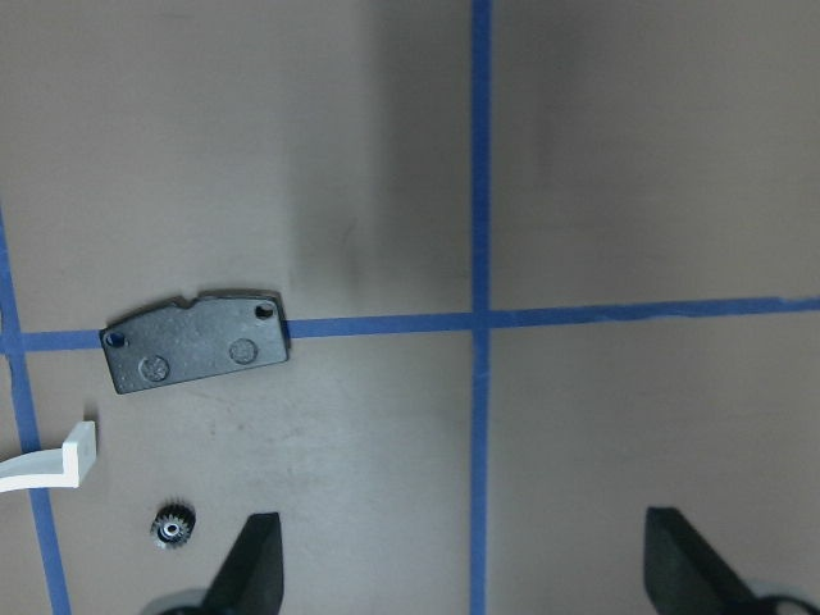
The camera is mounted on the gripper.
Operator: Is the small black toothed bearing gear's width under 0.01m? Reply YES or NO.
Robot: NO
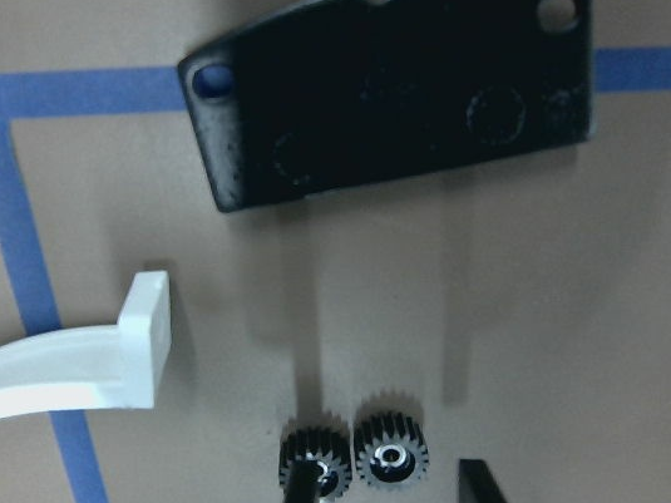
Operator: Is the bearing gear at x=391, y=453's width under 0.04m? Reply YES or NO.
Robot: YES
